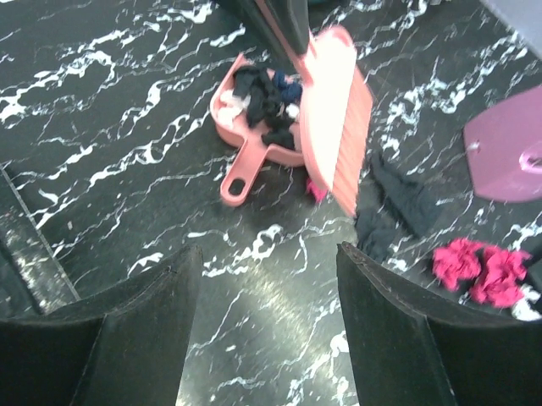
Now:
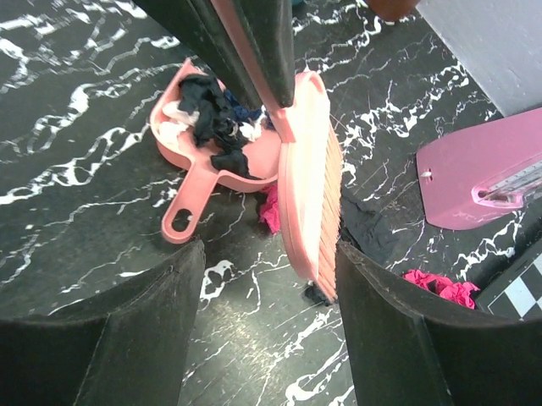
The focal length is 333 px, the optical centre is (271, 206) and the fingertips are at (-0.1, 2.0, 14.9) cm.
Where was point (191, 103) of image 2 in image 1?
[244, 90]
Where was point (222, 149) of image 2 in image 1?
[271, 128]
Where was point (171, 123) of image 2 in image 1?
[227, 108]
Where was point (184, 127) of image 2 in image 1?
[238, 111]
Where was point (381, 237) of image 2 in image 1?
[424, 207]
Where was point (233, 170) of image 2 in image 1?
[279, 144]
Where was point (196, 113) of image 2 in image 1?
[248, 98]
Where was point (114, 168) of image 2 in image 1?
[182, 148]
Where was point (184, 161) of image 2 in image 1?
[238, 140]
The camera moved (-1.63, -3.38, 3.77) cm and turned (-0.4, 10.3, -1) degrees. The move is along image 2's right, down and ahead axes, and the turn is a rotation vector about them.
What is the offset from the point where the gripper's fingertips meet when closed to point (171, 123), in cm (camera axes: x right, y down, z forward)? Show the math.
In image 1: (227, 108)
Lens distortion: small
Corrected for the turn = (227, 108) rotated by (0.4, -10.3, 1) degrees = (166, 100)
Disparity in y = 100 - 123 = -23 px
Pixels from centre = 100 - 206 = -106 px
Depth = (focal length · move down - pixels from centre · move ahead) / disparity = (333 · (-3.38) - (-106) · 3.77) / (-23) = (-1125.54 - (-399.62)) / (-23) = -725.92 / (-23) = 31.6 cm
Right of the camera = (x - centre x) · depth / focal length = (171 - 271) · 31.6 / 333 = -9.5 cm
Down from the camera = (y - centre y) · depth / focal length = (123 - 206) · 31.6 / 333 = -7.9 cm
Offset = (right, down, depth) - fingertips = (-9.5, -7.9, 31.6) - (-0.1, 2.0, 14.9) = (-9.4, -9.9, 16.7) cm
Would the fingertips close on that exact spot? no
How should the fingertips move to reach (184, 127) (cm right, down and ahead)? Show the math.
In image 1: (238, 111)
Lens distortion: small
Corrected for the turn = (238, 111) rotated by (0.4, -10.3, 1) degrees = (177, 104)
Disparity in y = 104 - 127 = -23 px
Pixels from centre = 104 - 206 = -102 px
Depth = (focal length · move down - pixels from centre · move ahead) / disparity = (333 · (-3.38) - (-102) · 3.77) / (-23) = (-1125.54 - (-384.54)) / (-23) = -741 / (-23) = 32.2 cm
Right of the camera = (x - centre x) · depth / focal length = (184 - 271) · 32.2 / 333 = -8.4 cm
Down from the camera = (y - centre y) · depth / focal length = (127 - 206) · 32.2 / 333 = -7.6 cm
Offset = (right, down, depth) - fingertips = (-8.4, -7.6, 32.2) - (-0.1, 2.0, 14.9) = (-8.3, -9.6, 17.3) cm
Would the fingertips close on that exact spot? no
